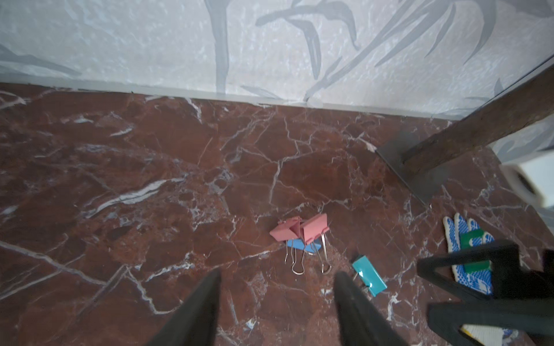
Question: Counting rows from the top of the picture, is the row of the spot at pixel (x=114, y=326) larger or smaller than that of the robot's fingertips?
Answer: larger

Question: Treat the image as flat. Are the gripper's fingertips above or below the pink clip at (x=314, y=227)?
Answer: below

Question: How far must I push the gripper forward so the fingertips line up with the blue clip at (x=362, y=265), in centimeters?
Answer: 14.5 cm

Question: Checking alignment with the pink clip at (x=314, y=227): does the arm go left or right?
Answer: right

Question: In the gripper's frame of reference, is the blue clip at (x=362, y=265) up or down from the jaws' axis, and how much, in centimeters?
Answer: 17.0 cm down

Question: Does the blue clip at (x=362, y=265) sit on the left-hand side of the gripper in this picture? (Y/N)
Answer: N

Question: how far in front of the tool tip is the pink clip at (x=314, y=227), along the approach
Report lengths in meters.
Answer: 0.157 m

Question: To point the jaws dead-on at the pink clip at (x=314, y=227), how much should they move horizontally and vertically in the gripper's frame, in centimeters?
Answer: 5.7 cm right and 10.9 cm down

